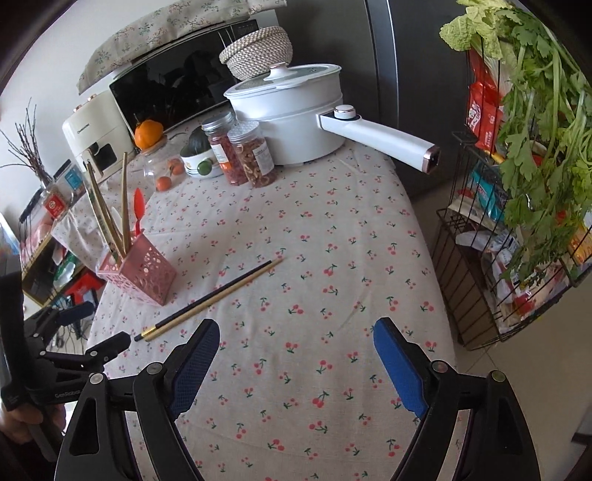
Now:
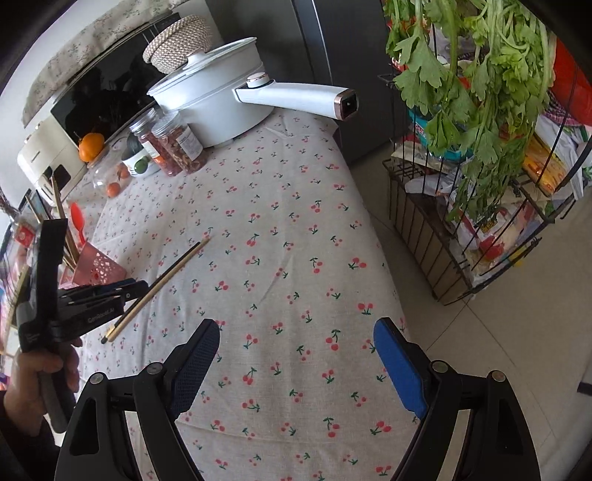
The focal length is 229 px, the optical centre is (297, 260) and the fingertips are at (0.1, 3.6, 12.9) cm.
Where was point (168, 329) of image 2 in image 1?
[227, 342]
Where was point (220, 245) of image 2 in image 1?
[294, 269]
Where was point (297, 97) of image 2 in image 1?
[383, 140]
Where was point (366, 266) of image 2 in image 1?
[433, 309]
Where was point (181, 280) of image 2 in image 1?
[247, 296]
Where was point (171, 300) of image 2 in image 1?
[234, 314]
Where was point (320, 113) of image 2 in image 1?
[405, 161]
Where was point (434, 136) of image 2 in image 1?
[512, 213]
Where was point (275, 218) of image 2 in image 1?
[353, 252]
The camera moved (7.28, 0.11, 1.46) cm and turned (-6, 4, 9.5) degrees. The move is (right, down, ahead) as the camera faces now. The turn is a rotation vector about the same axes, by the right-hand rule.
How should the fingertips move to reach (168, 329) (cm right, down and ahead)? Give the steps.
Same point in image 1: (227, 342)
Lens distortion: too large to triangulate
Depth ≈ 23.7 cm
Right of the camera ≈ -15.8 cm
Down from the camera ≈ 8.4 cm
From the fingertips = (right, down, depth) − fingertips = (-15.8, 8.4, 23.7) − (0.1, 3.6, 12.9) = (-15.9, 4.8, 10.8) cm
Would closing now pinch that exact spot? no
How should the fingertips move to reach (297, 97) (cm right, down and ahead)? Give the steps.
Same point in image 1: (383, 140)
Lens distortion: too large to triangulate
Depth ≈ 23.0 cm
Right of the camera ≈ 0.0 cm
Down from the camera ≈ -20.1 cm
From the fingertips = (right, down, depth) − fingertips = (0.0, -20.1, 23.0) − (0.1, 3.6, 12.9) = (-0.1, -23.7, 10.1) cm
Would closing now pinch that exact spot? no
